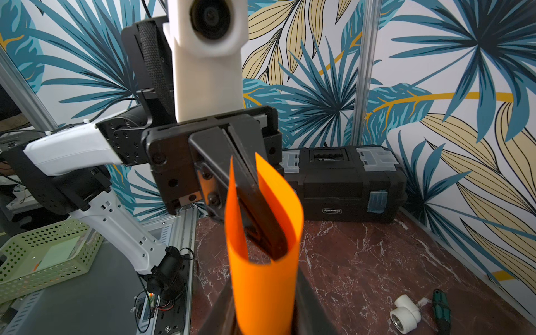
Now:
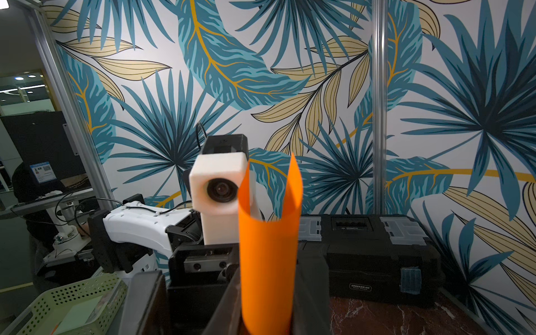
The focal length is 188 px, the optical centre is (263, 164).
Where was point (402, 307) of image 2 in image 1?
[366, 224]
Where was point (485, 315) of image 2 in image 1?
[432, 225]
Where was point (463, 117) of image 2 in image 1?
[459, 31]
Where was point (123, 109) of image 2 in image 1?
[42, 13]
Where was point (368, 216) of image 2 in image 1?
[345, 147]
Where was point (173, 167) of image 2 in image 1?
[131, 98]
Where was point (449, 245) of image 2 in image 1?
[415, 170]
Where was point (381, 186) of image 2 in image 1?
[361, 119]
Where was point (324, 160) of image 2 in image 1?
[306, 90]
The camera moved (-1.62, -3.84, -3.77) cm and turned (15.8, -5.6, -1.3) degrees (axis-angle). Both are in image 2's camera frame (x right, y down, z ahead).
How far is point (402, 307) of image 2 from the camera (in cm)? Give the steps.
In image 1: (366, 224)
Lens distortion: small, but non-square pixels can throw off triangulation
Estimated depth ≈ 54.6 cm
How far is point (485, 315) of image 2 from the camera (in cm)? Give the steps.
In image 1: (432, 225)
Lens distortion: small, but non-square pixels can throw off triangulation
Estimated depth ≈ 49.8 cm
